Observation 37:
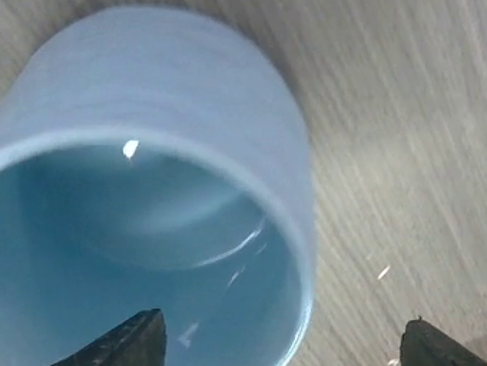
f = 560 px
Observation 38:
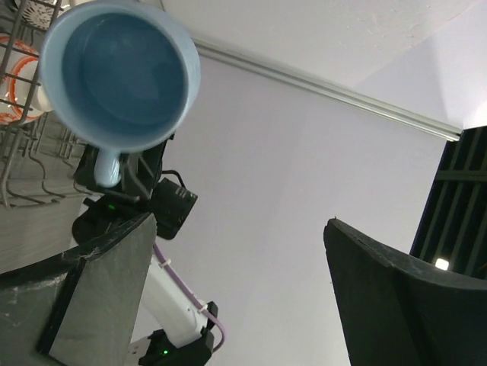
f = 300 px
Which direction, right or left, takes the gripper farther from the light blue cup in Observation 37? Right.
